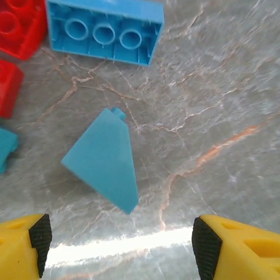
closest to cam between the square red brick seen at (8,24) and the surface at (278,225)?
The square red brick seen at (8,24)
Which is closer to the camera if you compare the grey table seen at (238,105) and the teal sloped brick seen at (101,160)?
The teal sloped brick
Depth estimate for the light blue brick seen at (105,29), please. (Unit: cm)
13.7 centimetres
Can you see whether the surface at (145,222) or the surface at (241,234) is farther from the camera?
The surface at (145,222)
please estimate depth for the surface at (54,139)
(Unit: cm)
14.8 centimetres
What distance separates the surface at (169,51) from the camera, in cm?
16.4 centimetres
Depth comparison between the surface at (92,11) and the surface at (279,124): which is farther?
The surface at (279,124)
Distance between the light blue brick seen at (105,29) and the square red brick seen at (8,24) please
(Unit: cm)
5.5 centimetres
